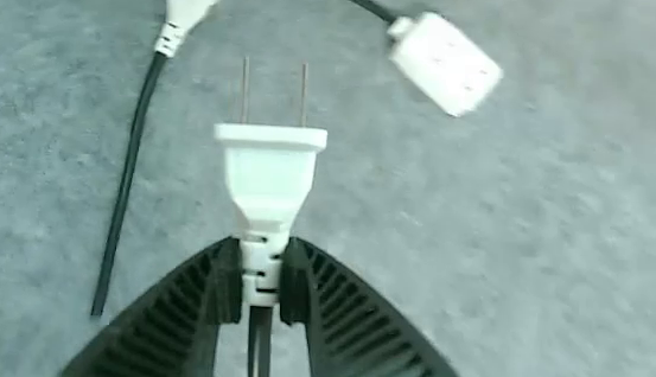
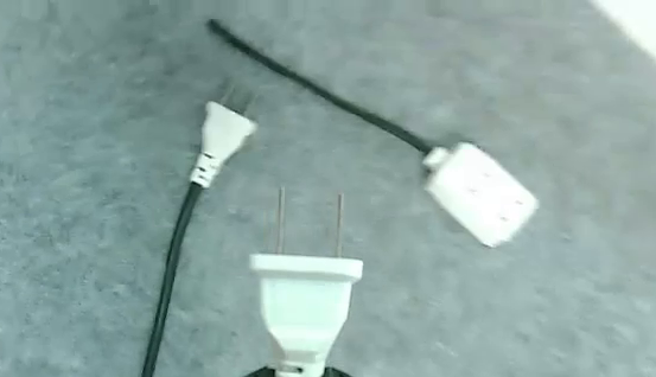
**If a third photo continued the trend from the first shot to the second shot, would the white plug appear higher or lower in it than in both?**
Lower.

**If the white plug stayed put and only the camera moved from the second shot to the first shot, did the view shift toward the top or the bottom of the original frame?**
The bottom.

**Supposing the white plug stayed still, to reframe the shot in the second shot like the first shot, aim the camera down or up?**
Down.

